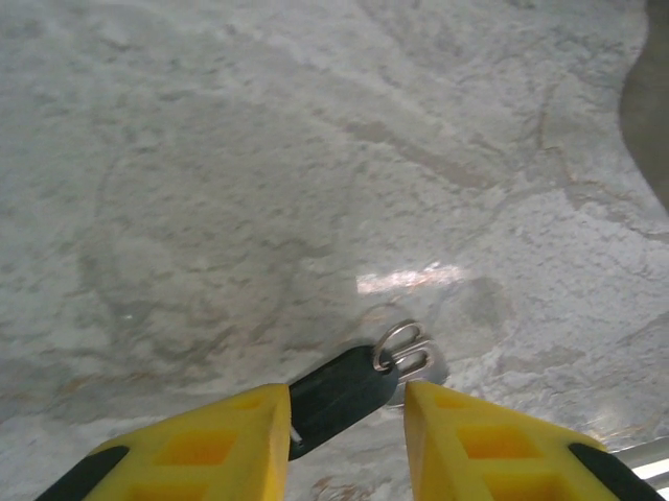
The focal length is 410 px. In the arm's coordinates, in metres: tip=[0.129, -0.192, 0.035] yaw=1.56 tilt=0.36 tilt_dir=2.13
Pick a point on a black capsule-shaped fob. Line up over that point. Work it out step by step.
Black capsule-shaped fob: pixel (335, 388)
Spot straight below the gripper: (318, 354)
Offset right in the image ≈ 0.003 m
Offset up in the image ≈ -0.010 m
Image right, in the arm's axes = (cos(yaw), sin(yaw)) = (cos(1.56), sin(1.56)) = (0.011, 1.000)
Image up, in the arm's axes = (-sin(yaw), cos(yaw)) = (-1.000, 0.011)
Move = offset right · image right + offset up · image up = 0.003 · (0.011, 1.000) + (-0.010) · (-1.000, 0.011) = (0.010, 0.003) m
New position = tip + move = (0.129, -0.192) + (0.010, 0.003) = (0.139, -0.189) m
Distance to move = √(0.010² + 0.003²) = 0.010 m
Lined up to begin with (within 0.02 m)? 0.010 < 0.02, so yes
